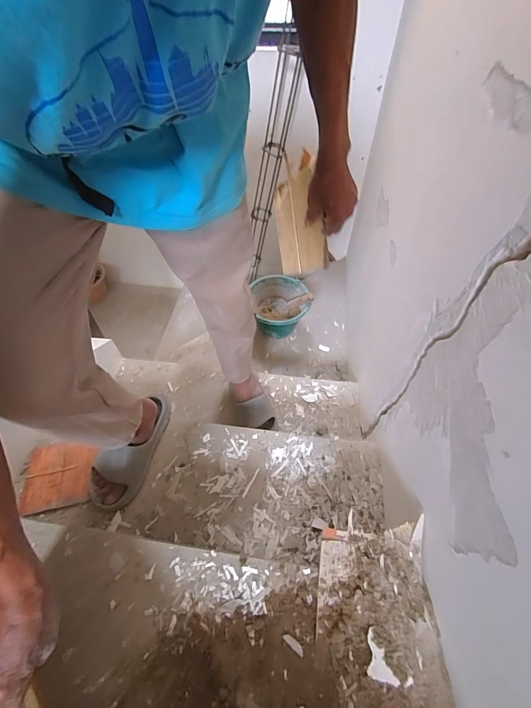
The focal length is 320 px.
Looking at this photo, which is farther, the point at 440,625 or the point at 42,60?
the point at 440,625

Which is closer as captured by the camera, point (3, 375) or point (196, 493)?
point (3, 375)

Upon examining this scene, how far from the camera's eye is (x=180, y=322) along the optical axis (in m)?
1.732

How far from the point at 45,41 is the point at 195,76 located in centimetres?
11.0

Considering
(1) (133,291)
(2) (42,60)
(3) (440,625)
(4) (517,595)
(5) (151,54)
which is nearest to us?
(2) (42,60)

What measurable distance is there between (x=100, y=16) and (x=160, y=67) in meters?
0.056

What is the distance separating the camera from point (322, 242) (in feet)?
1.930

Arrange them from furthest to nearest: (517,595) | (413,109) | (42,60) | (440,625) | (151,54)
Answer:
(413,109), (440,625), (517,595), (151,54), (42,60)

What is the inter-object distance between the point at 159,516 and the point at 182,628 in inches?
10.83

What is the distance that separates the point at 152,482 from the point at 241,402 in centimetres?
34.2

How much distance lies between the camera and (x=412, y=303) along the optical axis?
0.667 meters

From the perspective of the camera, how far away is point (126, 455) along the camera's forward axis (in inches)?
28.34

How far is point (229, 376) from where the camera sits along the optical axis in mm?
961

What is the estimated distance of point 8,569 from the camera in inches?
12.35

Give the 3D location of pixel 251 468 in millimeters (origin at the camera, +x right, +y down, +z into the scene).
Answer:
(-34, 269, 760)

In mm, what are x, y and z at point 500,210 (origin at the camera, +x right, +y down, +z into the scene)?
(287, -175, 394)

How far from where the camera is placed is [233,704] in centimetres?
39.5

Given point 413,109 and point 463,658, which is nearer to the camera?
point 463,658

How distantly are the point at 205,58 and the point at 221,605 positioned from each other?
0.630 m

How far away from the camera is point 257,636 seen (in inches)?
17.53

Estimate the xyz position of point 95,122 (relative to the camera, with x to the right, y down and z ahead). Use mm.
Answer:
(-129, -175, 245)

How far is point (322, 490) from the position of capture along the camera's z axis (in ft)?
2.372

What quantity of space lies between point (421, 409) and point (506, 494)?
23.9 centimetres
